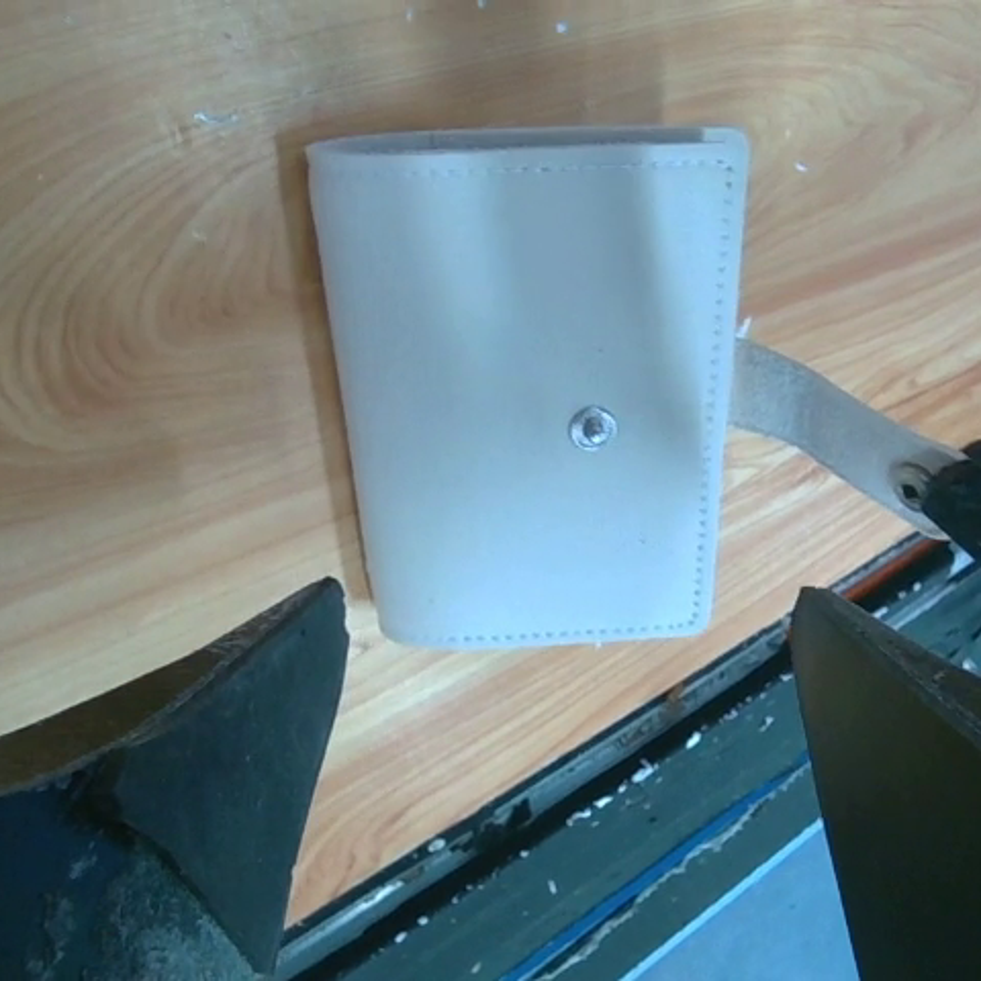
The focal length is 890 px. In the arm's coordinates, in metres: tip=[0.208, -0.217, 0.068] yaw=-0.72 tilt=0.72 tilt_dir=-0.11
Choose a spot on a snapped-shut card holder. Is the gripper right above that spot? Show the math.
Snapped-shut card holder: at (532, 246)
Spot straight below the gripper: (458, 511)
Gap right in the picture ≈ 0.013 m
Gap up in the picture ≈ 0.052 m
Picture right, in the arm's axes = (cos(yaw), sin(yaw)) = (cos(-0.72), sin(-0.72)) = (0.752, -0.659)
Picture up, in the arm's axes = (-sin(yaw), cos(yaw)) = (0.659, 0.752)
Move = gap right · picture right + gap up · picture up = 0.013 · (0.752, -0.659) + 0.052 · (0.659, 0.752) = (0.044, 0.031) m
Target = tip + move = (0.208, -0.217) + (0.044, 0.031) = (0.252, -0.186) m
Length of the move = √(0.044² + 0.031²) = 0.054 m
Lined up (within 0.02 m)? 0.054 ≥ 0.02, so no
